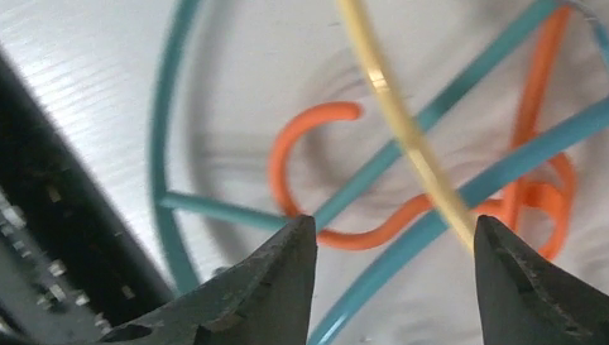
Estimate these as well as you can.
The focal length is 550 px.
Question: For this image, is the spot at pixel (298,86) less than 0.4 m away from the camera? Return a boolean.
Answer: true

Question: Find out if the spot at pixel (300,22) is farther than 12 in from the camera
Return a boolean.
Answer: false

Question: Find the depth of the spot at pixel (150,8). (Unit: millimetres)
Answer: 207 mm

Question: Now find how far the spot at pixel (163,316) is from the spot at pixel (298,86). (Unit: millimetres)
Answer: 132 mm

